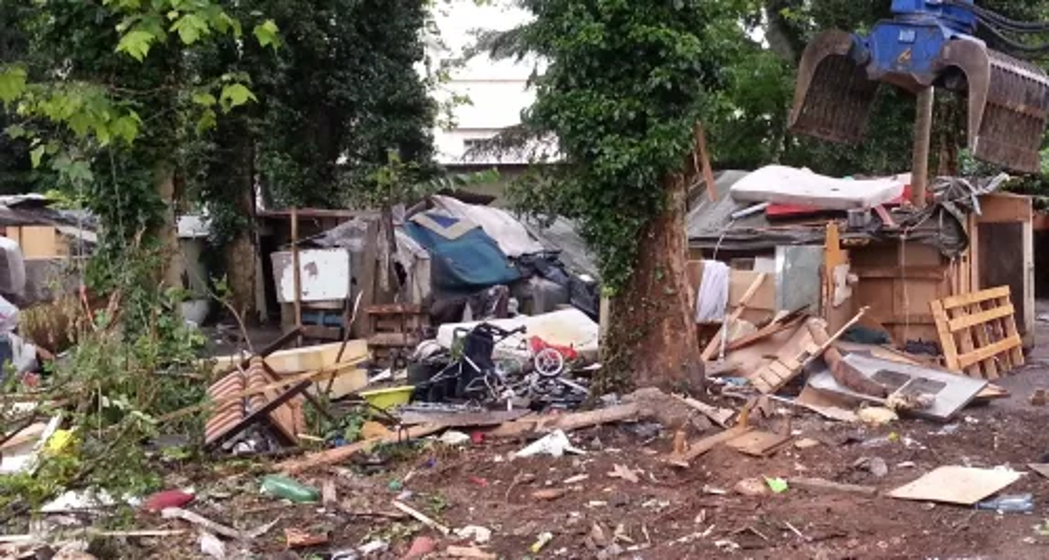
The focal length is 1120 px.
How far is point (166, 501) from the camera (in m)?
7.42
